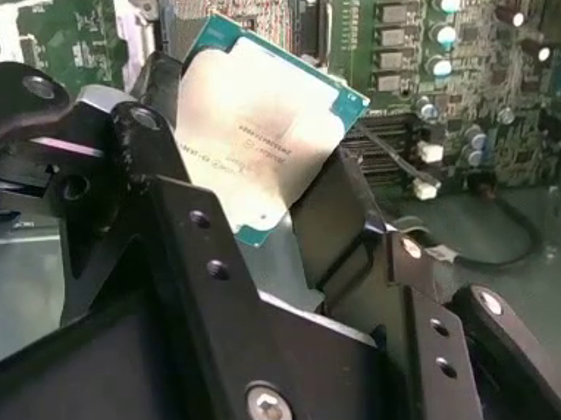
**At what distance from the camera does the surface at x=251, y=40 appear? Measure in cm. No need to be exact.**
13

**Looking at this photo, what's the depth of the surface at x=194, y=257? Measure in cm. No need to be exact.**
8

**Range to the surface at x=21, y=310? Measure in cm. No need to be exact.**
24

